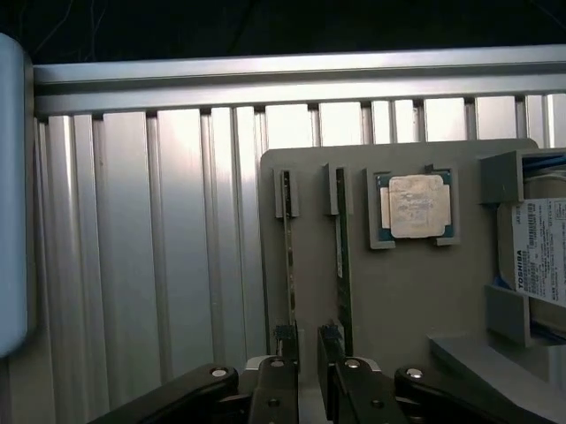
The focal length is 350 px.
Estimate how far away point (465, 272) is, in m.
0.255
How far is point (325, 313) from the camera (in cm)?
25.2
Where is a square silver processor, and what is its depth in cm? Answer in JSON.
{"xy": [416, 204], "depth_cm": 24.0}
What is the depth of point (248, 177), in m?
0.259
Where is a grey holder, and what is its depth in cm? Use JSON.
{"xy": [416, 291], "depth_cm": 25.4}
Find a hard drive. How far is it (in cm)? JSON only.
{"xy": [539, 247], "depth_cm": 20.9}
